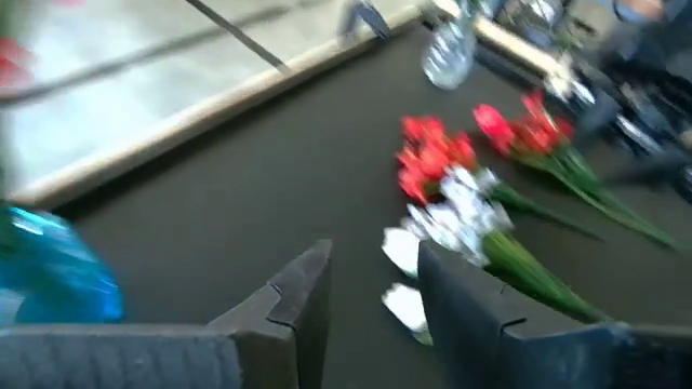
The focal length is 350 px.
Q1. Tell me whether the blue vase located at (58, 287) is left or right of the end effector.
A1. Left, I think.

